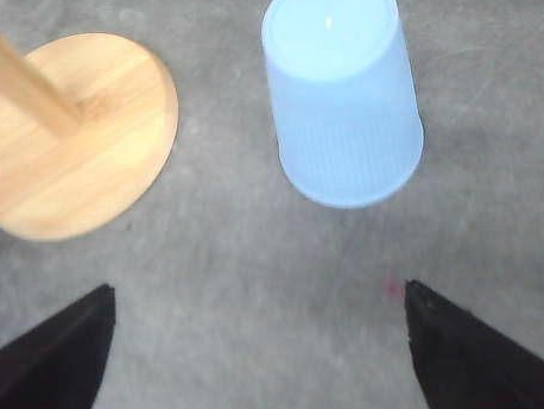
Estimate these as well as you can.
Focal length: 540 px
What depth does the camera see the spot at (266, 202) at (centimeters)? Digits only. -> 31.2
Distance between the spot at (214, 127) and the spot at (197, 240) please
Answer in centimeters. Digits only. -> 7.4
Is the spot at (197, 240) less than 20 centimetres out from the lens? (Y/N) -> N
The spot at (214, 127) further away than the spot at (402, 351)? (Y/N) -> Y
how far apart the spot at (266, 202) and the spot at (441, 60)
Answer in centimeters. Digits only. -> 13.5
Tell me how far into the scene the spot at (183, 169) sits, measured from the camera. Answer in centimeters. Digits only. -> 33.1
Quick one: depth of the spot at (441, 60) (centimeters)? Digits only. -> 32.1
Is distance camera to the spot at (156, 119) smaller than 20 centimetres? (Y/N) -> N
